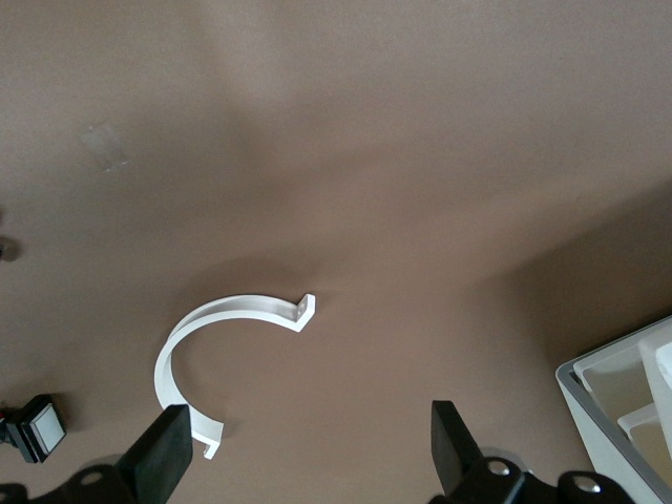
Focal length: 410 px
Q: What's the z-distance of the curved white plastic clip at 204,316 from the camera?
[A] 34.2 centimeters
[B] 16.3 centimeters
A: [A]
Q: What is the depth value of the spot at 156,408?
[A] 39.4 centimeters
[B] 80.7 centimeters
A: [A]
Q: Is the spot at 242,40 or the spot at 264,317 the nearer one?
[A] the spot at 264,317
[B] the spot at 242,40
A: [B]
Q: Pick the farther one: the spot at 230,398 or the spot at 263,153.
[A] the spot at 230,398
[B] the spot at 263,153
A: [A]
